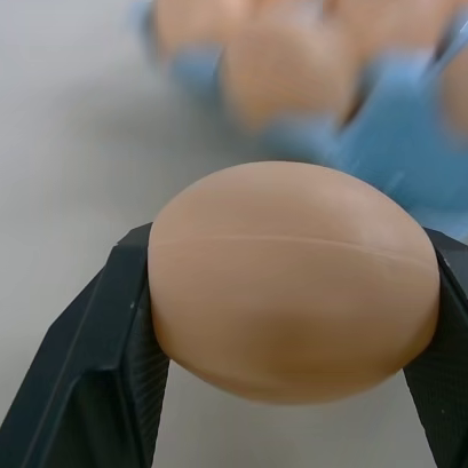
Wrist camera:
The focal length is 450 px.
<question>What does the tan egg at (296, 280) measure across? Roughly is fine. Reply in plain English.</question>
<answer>The tan egg at (296, 280) has a width of 5 cm.</answer>
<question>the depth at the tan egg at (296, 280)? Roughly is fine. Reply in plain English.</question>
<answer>Along the camera's viewing axis, the tan egg at (296, 280) is 7 cm out.</answer>
